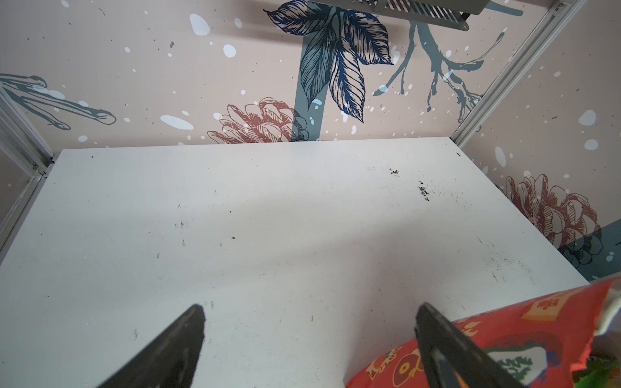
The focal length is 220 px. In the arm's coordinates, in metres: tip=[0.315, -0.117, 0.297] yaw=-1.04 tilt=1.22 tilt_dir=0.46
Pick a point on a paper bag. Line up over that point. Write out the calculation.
Paper bag: at (538, 322)
Where the gripper would land: (266, 378)
Error right in the image ≈ 0.188 m
Error up in the image ≈ 0.016 m
Image right, in the arm's axes = (cos(yaw), sin(yaw)) = (cos(-1.04), sin(-1.04)) = (0.506, -0.862)
Image up, in the arm's axes = (-sin(yaw), cos(yaw)) = (0.862, 0.506)
Move = error right * image right + error up * image up = 0.188 * (0.506, -0.862) + 0.016 * (0.862, 0.506) = (0.109, -0.154) m
Target = tip + move = (0.315, -0.117) + (0.109, -0.154) = (0.424, -0.271) m
Distance to move = sqrt(0.109^2 + (-0.154)^2) = 0.189 m
Already lined up (within 0.02 m)? 0.189 >= 0.02, so no
